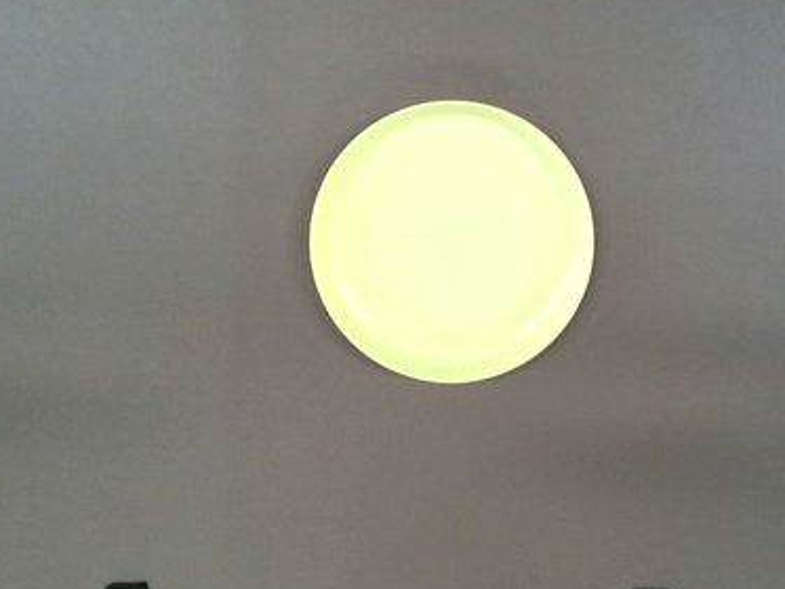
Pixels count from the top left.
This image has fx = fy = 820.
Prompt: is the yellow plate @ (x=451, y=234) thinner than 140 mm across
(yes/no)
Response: no

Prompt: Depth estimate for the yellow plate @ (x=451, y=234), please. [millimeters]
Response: 543

